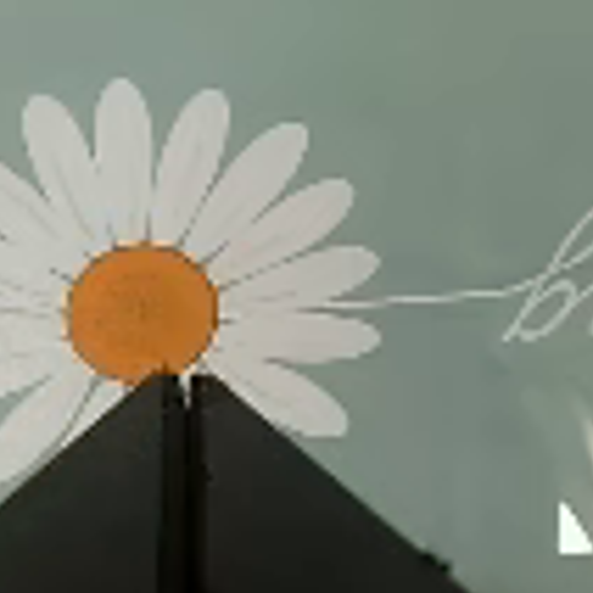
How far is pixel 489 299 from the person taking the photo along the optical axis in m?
0.349

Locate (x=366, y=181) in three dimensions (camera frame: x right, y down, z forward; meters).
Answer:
(0.017, -0.028, 0.332)

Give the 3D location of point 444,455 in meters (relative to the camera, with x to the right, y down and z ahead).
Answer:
(0.039, 0.042, 0.363)

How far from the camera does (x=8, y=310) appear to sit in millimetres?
328

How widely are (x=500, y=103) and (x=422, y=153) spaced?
23mm

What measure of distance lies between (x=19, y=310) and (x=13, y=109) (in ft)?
0.166

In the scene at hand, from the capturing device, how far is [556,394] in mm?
362

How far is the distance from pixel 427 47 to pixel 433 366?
0.084m

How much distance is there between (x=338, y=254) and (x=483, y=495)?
0.082 m

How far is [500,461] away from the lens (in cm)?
36.7

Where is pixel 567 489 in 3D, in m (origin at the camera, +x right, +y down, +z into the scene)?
(0.073, 0.052, 0.373)

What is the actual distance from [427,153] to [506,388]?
69 mm

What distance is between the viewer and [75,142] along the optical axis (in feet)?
1.038

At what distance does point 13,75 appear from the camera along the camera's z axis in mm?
309

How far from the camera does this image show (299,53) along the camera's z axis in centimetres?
31.9

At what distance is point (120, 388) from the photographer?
34.0cm

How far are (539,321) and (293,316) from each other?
0.213 feet

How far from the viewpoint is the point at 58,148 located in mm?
316
